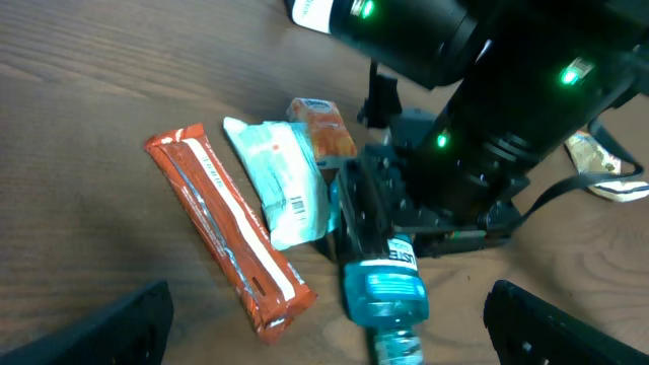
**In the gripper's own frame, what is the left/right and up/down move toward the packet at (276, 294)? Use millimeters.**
Left 34 mm, down 99 mm.

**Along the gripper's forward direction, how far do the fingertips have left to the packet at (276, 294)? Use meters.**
About 0.10 m.

